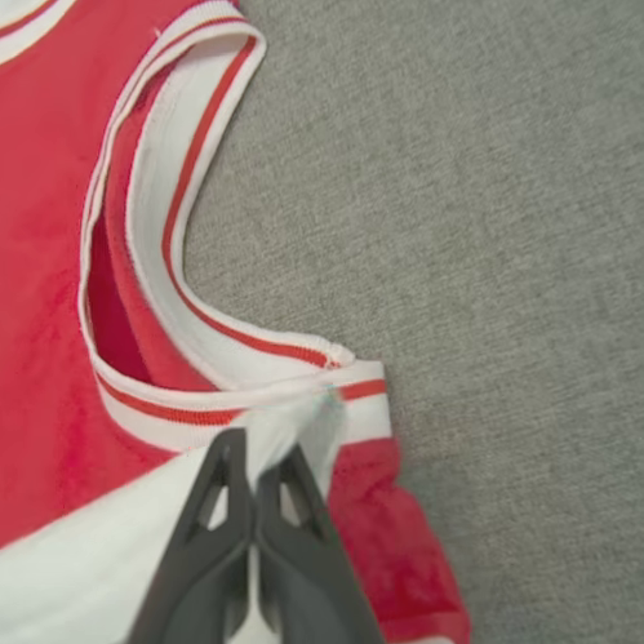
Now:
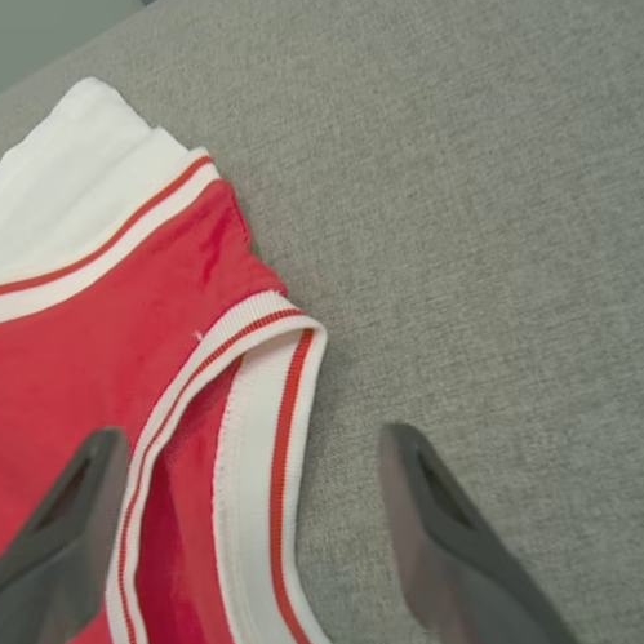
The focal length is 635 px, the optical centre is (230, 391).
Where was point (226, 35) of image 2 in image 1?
out of view
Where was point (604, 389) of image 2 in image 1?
out of view
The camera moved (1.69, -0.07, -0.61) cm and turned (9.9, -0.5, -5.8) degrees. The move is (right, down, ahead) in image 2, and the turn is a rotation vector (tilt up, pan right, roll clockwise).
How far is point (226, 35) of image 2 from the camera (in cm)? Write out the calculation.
In image 1: out of view, so can't triangulate
Estimated depth ≈ 26.3 cm
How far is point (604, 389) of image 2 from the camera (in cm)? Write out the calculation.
In image 1: out of view, so can't triangulate
Estimated depth ≈ 14.2 cm
